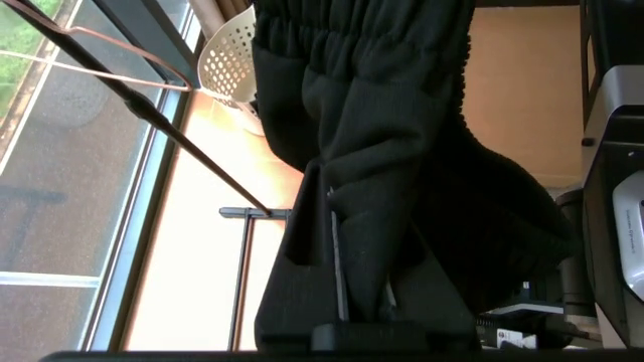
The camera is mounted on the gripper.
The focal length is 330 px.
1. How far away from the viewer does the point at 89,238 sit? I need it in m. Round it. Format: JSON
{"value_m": 1.2}
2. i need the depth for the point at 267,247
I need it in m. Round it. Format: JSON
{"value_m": 1.3}
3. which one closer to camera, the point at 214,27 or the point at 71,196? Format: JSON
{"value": "point at 71,196"}
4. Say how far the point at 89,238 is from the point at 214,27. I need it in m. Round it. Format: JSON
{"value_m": 1.0}
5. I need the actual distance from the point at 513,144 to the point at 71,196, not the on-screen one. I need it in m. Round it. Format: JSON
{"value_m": 1.6}
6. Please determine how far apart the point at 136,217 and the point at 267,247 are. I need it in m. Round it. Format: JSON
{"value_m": 0.6}
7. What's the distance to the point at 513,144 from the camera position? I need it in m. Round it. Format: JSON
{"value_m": 1.3}
